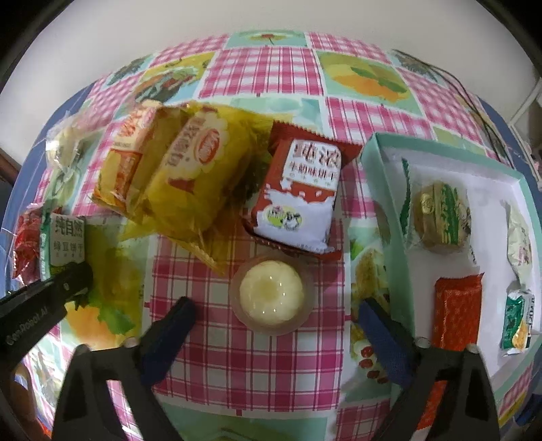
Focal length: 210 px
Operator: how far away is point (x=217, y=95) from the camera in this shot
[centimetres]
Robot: That's 16.0 centimetres.
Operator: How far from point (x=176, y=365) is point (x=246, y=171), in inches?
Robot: Somewhere around 5.2 inches.
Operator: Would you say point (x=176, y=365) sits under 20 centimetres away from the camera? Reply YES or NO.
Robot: YES
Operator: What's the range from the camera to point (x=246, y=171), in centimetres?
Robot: 13.1 centimetres from the camera.
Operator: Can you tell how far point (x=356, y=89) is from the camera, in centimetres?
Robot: The camera is 16.2 centimetres from point (x=356, y=89).
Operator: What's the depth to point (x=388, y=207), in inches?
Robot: Looks like 4.0 inches.
